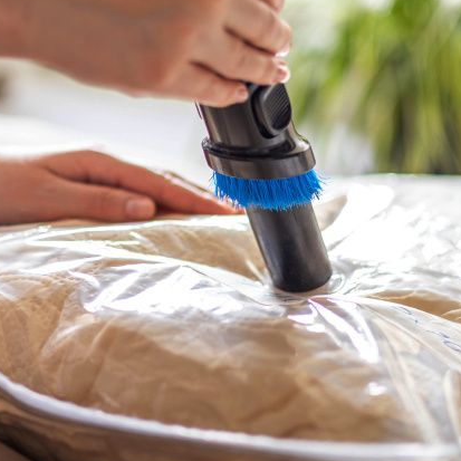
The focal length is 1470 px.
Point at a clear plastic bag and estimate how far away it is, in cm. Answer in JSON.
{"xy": [263, 361], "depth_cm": 81.6}
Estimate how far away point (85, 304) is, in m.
0.87
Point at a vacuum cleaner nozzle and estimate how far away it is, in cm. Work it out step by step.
Position in the image: (269, 183)
Opposite edges: (239, 103), (308, 290)
Size in pixels = √((308 − 239)² + (290 − 103)²) = 199 px
Real size ≈ 11.8 cm
Depth = focal length × real size ÷ size in pixels = 1470 × 11.8 ÷ 199 = 87.2 cm
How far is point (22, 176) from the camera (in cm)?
103.8
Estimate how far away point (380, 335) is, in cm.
83.1
